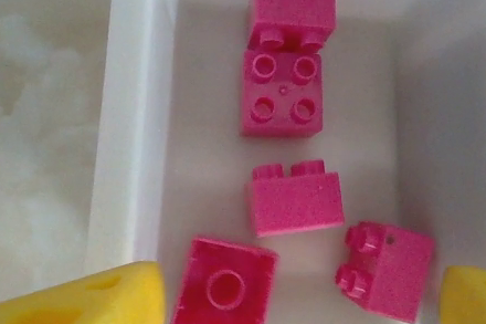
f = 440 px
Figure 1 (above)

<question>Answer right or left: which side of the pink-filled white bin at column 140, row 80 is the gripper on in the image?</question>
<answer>right</answer>
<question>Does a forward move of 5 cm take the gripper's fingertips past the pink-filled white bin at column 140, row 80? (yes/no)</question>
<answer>yes</answer>
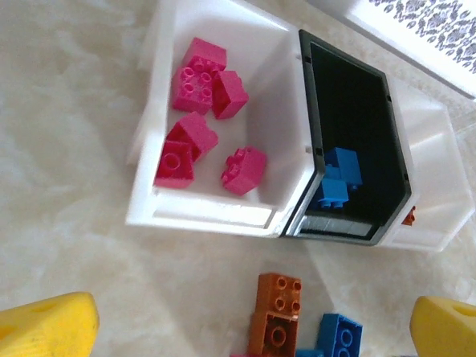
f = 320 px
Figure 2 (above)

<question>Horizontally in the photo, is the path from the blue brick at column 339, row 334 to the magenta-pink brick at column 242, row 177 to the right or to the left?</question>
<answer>left</answer>
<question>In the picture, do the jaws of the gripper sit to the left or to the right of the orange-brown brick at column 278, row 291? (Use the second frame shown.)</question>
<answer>left</answer>
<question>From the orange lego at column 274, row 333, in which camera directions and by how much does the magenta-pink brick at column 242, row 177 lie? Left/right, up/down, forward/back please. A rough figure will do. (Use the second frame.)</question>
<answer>3 cm left / 12 cm up / 1 cm forward</answer>
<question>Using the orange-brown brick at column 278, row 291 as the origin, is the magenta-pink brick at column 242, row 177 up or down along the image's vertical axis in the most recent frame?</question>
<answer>up</answer>
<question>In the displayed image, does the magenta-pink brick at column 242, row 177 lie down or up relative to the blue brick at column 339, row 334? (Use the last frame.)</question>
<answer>up</answer>
